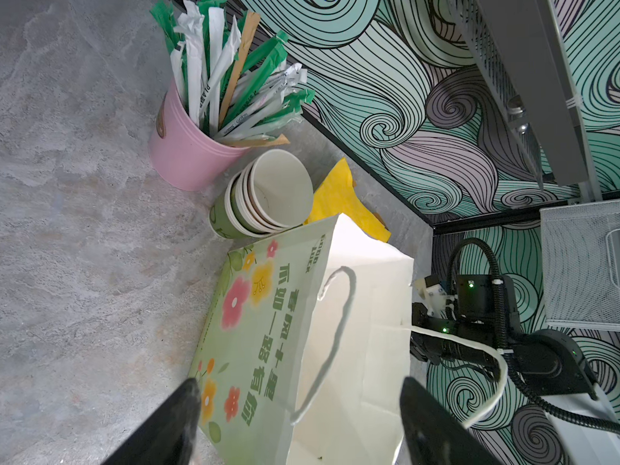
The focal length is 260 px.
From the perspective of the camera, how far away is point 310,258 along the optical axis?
9.22 inches

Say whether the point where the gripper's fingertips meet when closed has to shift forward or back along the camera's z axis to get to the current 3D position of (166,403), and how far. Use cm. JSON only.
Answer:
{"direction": "back", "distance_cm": 1.9}

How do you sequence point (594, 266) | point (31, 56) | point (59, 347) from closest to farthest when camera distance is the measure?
point (59, 347) → point (31, 56) → point (594, 266)

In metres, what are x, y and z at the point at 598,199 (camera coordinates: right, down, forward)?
(0.687, -0.073, 0.649)

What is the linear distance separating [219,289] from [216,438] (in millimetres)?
185

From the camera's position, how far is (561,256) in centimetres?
64.1

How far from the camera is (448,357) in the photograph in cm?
41.9

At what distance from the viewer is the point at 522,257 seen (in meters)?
0.768

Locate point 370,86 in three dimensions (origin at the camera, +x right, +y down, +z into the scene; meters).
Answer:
(0.125, -0.285, 0.555)

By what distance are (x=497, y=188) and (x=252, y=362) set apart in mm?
802

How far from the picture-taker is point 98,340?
30.4 centimetres

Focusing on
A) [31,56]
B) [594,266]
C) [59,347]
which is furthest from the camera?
[594,266]

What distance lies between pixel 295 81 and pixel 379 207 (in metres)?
0.490

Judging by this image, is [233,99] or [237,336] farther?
[233,99]

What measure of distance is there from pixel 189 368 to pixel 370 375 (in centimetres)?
25.6

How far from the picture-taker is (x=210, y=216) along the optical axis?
397 mm

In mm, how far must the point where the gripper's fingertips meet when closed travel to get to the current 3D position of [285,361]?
118

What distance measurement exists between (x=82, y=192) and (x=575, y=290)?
942mm

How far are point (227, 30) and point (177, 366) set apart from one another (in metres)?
0.388

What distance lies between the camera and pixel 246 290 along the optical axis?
1.030ft

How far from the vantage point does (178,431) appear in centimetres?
7.2

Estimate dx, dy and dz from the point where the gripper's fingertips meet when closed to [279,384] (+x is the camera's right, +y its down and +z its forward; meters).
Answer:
(-0.021, 0.057, 0.103)

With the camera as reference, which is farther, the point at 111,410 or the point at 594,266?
the point at 594,266

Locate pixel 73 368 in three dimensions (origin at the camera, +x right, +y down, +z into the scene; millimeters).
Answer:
(-272, 146, 286)

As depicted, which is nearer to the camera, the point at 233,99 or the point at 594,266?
the point at 233,99

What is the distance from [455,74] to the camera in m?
0.505

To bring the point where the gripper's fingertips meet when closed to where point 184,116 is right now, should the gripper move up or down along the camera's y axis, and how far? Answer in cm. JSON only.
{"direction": "up", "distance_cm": 16.3}
